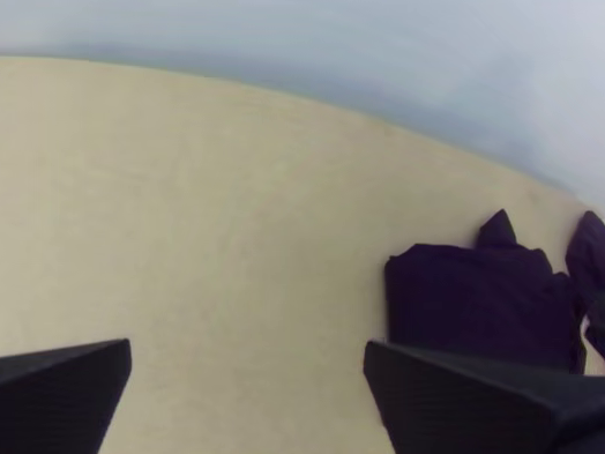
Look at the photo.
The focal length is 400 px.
- Point (x=550, y=51) is further than point (x=415, y=395) by how much?
- 0.333m
- closer to camera: point (x=69, y=36) or point (x=76, y=431)?
- point (x=76, y=431)
- I want the one farther from the camera, point (x=147, y=356) or point (x=381, y=251).
- point (x=381, y=251)
